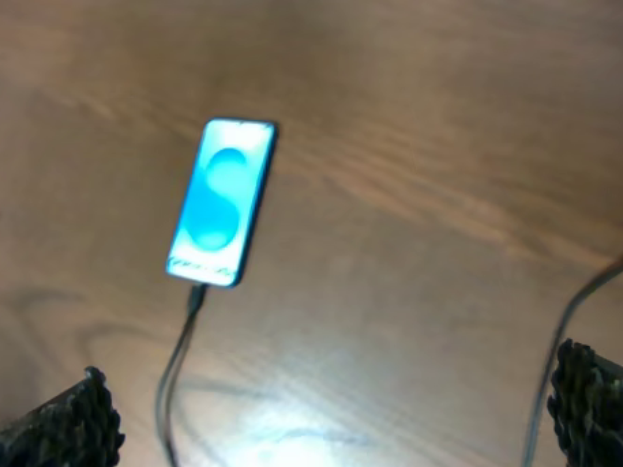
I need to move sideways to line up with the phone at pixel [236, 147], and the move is 8.1 cm to the left.
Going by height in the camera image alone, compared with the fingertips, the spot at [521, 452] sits lower.
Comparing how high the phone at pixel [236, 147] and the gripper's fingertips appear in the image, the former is higher.
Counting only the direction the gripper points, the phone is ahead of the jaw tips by 34.9 cm.
